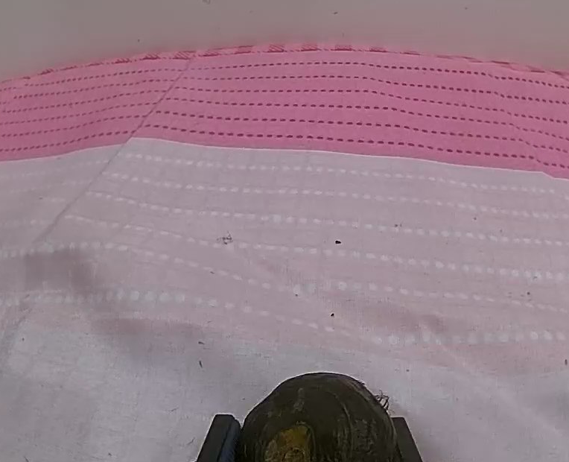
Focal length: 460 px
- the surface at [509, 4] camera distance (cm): 30.5
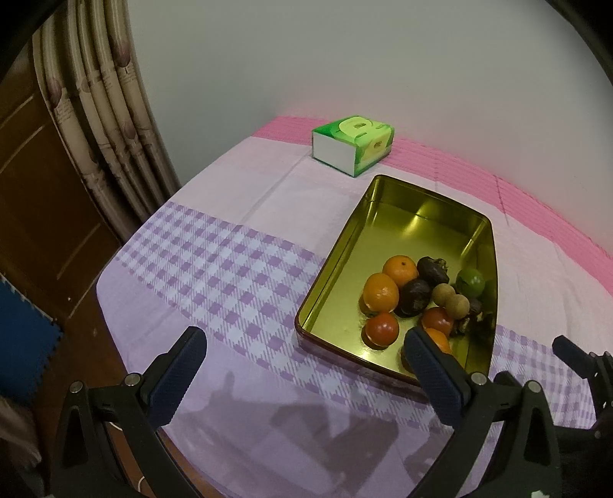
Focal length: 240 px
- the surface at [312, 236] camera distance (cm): 29.1
